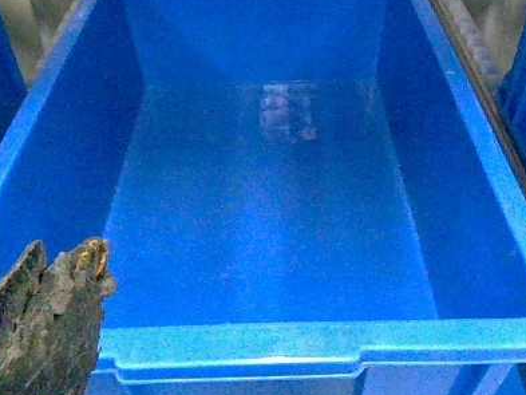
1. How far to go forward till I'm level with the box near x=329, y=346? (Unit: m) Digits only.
0.099
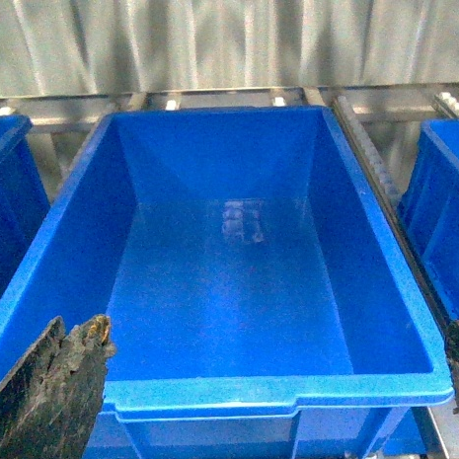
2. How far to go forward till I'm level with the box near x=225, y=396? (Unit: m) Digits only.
0.098
